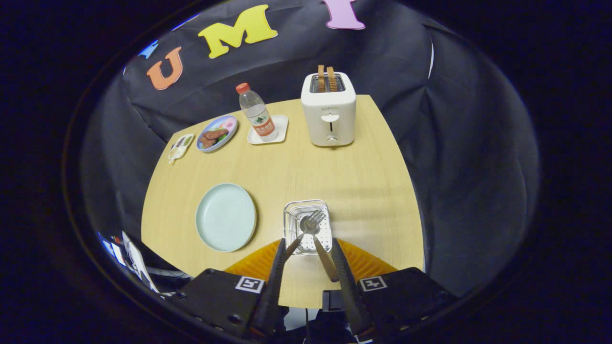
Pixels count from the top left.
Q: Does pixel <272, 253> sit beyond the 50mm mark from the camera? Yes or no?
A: Yes
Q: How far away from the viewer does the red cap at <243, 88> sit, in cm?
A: 27.5cm
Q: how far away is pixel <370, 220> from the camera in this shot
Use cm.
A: 30.1cm
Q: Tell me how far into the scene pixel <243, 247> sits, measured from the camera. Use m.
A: 0.302m
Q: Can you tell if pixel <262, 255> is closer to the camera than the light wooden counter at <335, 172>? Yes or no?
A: Yes
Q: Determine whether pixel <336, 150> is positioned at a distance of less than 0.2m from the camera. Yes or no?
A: No
